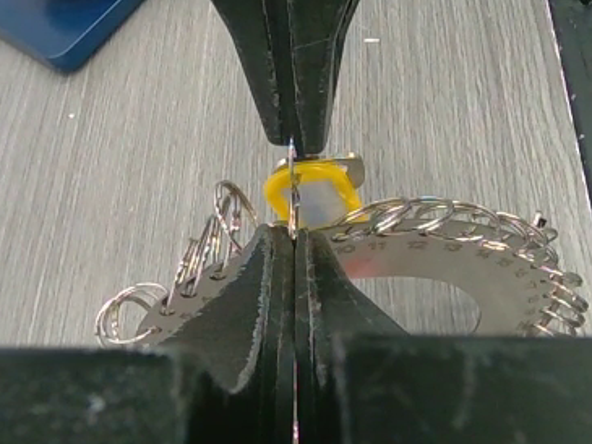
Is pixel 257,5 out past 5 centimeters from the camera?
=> yes
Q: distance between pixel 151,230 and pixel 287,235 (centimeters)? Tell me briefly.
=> Around 21.3 centimeters, point to point.
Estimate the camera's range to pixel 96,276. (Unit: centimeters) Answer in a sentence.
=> The depth is 34.0 centimeters.
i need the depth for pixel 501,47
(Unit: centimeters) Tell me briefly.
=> Close to 32.1 centimeters.
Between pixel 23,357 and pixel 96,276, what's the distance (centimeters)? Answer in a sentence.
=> The distance is about 31.9 centimeters.
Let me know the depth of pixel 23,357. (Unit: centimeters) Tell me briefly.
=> Around 3.5 centimeters.
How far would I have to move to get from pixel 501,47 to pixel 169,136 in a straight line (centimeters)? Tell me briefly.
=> About 19.0 centimeters.
